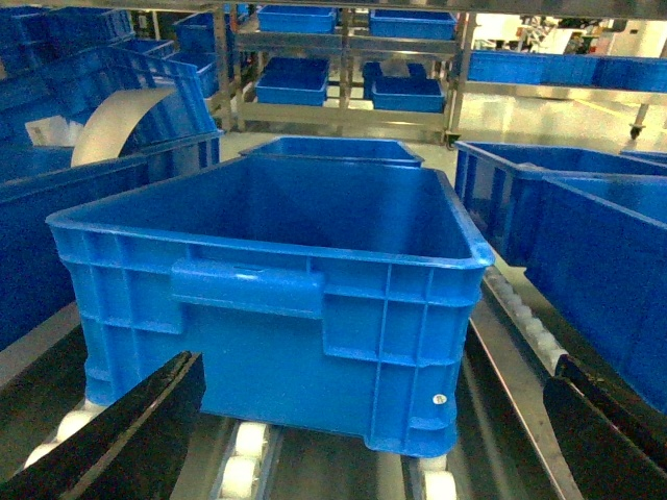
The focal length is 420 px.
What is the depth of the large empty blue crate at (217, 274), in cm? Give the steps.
Physical size ≈ 31.1 cm
Opposite edges: (57, 248), (469, 315)
Size in pixels = √((469 - 57)² + (315 - 248)²) = 417 px
Distance from the camera = focal length · physical size / size in pixels = 420 · 31.1 / 417 = 31.3 cm
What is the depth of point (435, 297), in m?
0.284
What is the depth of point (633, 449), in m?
0.074
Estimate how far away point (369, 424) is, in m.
0.331
